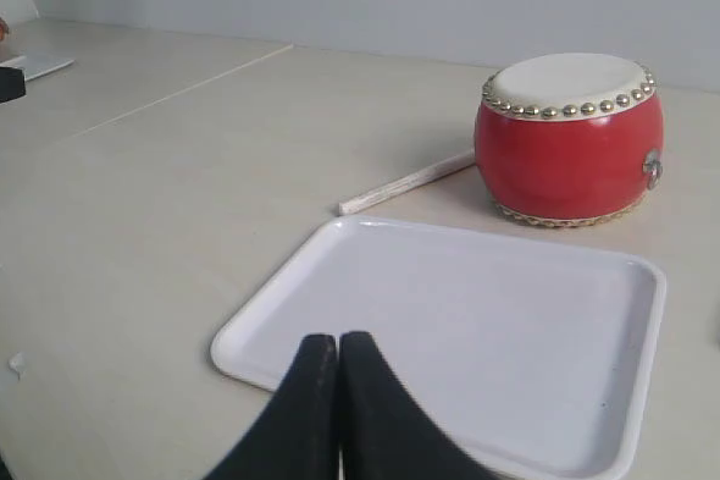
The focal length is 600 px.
Relative to the jaws, the side-to-side position of the drum is 6.8 inches right.
Relative to my fingers, the tray seen at [520, 341] is on my right.
The forward offset of the drum from the gripper's fingertips along the tool axis is 12.5 inches.
